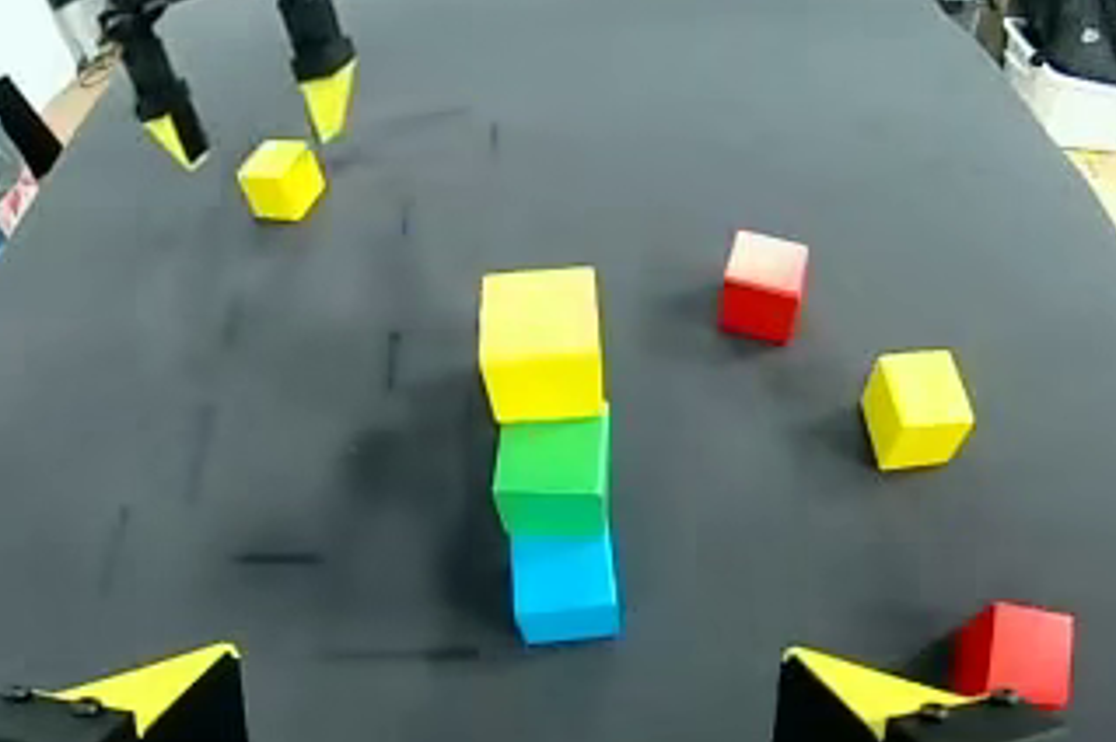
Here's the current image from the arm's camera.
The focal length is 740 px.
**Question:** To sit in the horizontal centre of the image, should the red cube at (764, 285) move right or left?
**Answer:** Left

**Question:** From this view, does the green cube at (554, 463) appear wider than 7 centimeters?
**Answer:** No

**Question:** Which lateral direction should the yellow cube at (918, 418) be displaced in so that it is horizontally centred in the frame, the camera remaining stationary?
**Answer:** Left

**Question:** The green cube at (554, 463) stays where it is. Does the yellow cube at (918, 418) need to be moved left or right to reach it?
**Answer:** Left

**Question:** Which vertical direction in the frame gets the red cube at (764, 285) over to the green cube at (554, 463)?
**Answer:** Down

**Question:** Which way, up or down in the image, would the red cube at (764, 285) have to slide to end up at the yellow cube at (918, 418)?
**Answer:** Down

